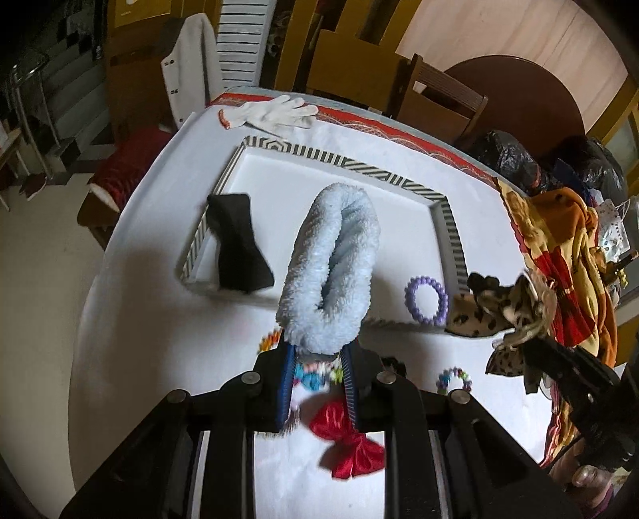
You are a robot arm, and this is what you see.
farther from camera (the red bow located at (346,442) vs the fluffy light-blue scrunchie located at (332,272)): red bow
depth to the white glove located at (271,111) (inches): 15
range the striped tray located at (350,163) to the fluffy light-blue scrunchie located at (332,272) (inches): 11
